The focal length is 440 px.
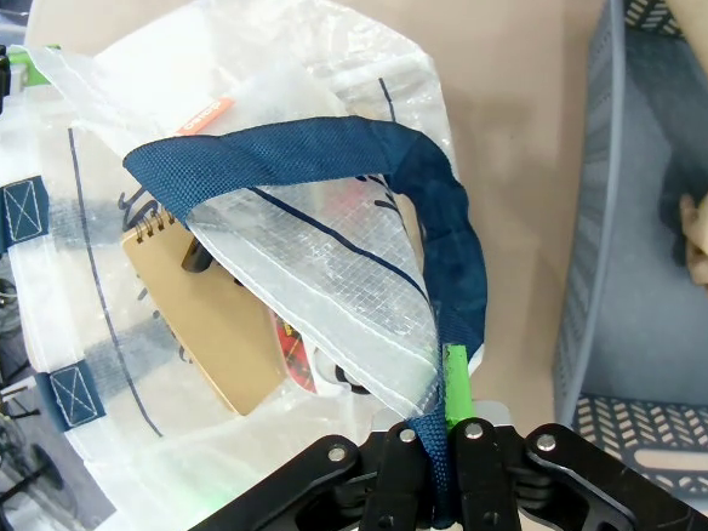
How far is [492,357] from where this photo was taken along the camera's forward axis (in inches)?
13.02

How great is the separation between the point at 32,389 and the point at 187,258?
7.799 ft

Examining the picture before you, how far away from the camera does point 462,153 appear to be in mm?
306

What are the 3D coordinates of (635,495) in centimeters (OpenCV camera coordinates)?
(5.9, 4.8, 6.9)

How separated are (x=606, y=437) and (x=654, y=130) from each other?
220 millimetres

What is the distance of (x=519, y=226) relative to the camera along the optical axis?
0.999 feet

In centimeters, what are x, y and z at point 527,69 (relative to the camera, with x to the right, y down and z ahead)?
(12.4, -14.2, 27.8)

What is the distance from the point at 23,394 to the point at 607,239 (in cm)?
272.2

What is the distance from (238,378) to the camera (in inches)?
10.88

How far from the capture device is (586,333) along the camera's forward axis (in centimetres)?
18.6

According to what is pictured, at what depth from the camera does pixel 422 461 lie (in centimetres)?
9.1

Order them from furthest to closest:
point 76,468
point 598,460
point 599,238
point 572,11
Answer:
point 76,468 → point 572,11 → point 599,238 → point 598,460

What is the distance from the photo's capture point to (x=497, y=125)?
294 millimetres

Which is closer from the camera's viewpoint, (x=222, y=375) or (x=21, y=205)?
(x=21, y=205)

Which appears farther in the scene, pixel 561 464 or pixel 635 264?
pixel 635 264

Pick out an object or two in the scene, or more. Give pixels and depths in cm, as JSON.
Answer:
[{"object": "spiral notebook", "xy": [213, 327], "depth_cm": 27.3}]

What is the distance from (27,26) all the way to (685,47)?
741 millimetres

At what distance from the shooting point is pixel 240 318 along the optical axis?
0.941 ft
